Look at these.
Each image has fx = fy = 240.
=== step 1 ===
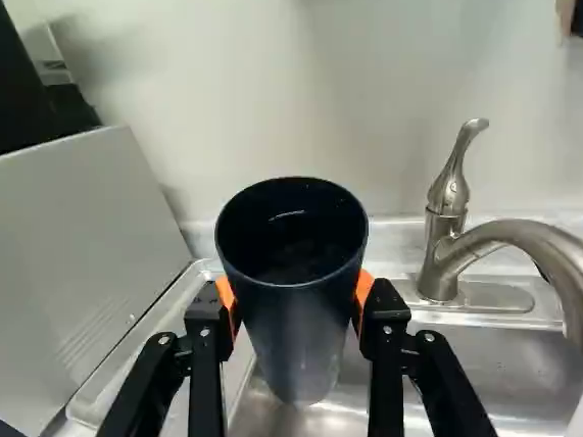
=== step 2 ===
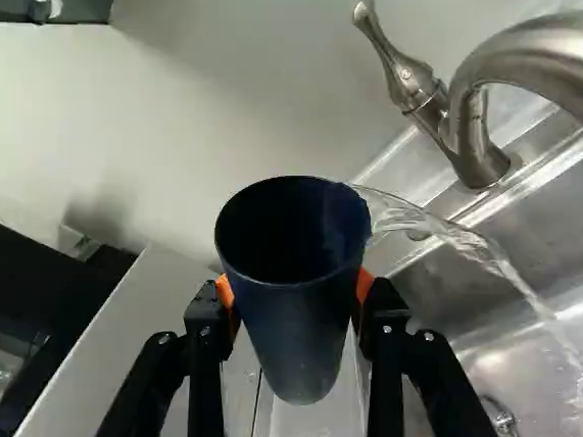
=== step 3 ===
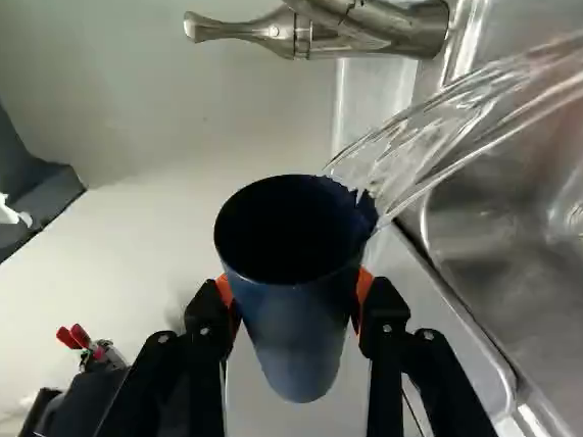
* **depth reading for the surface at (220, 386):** 4 inches
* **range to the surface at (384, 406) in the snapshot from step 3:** 3 inches
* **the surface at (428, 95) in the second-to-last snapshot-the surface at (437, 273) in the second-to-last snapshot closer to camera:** the surface at (428, 95) in the second-to-last snapshot
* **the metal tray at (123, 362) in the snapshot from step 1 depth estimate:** 15 inches
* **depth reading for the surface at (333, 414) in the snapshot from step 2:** 13 inches
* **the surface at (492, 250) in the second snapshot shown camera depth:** 13 inches
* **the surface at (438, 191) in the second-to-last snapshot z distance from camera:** 15 inches
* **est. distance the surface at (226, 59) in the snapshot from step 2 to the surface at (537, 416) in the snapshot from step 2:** 26 inches
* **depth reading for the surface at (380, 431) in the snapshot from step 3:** 3 inches
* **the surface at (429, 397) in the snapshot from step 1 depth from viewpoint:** 4 inches
